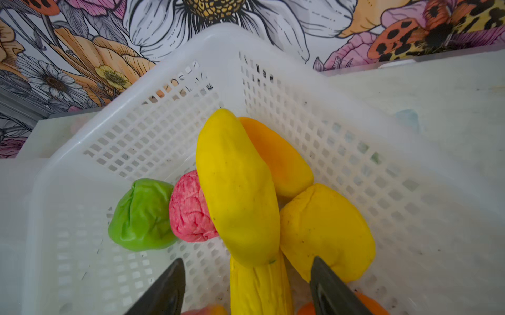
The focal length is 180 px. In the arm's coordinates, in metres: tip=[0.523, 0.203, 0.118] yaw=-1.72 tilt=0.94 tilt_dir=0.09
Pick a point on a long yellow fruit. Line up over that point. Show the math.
Long yellow fruit: pixel (256, 289)
Spot straight below the gripper: (257, 265)
Gap right in the image ≈ -0.009 m
Gap up in the image ≈ -0.015 m
Image right, in the arm's axes = (cos(yaw), sin(yaw)) = (cos(-1.72), sin(-1.72)) = (-0.149, -0.989)
Image up, in the arm's axes = (-sin(yaw), cos(yaw)) = (0.989, -0.149)
Move = gap right × image right + gap up × image up = -0.009 × (-0.149, -0.989) + (-0.015) × (0.989, -0.149) = (-0.013, 0.011) m
Target = tip + move = (0.523, 0.203) + (-0.013, 0.011) = (0.510, 0.214) m
Distance to move = √((-0.013)² + 0.011²) = 0.017 m
Lined up before the move (within 0.02 m)? 0.017 < 0.02, so yes
